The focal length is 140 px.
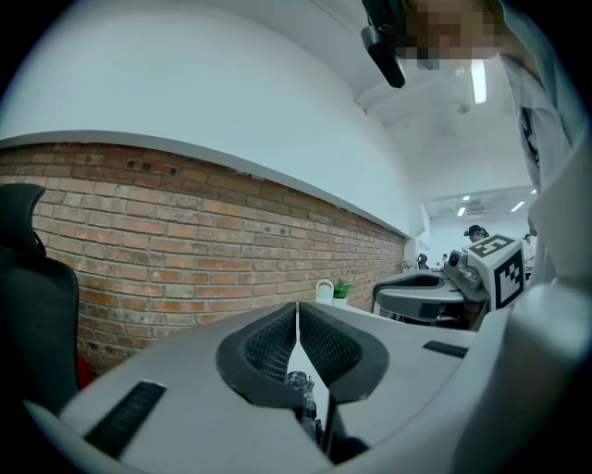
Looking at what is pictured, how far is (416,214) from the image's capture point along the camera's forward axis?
213.8 cm

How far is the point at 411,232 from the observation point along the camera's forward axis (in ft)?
6.680

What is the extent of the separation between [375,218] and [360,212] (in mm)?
244

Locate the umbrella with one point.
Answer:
(298,380)

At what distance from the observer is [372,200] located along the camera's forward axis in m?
1.115

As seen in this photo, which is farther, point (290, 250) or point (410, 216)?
point (410, 216)

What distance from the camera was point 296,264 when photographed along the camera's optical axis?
2.620ft

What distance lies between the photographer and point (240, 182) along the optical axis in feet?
2.062

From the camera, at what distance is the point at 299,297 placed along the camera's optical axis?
2.619ft

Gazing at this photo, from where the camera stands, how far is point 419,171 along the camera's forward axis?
2151 millimetres

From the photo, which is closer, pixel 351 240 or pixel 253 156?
pixel 253 156

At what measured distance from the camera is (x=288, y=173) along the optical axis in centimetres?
62.5

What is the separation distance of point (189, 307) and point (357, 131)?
1789 millimetres

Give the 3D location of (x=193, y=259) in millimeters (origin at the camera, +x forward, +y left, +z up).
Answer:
(501, 431, -97)

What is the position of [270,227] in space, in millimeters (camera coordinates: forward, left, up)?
(715, 139, 48)

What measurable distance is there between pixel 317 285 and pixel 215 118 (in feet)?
3.044

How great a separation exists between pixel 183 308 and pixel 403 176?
3.149 meters

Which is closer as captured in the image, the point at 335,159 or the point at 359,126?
the point at 335,159
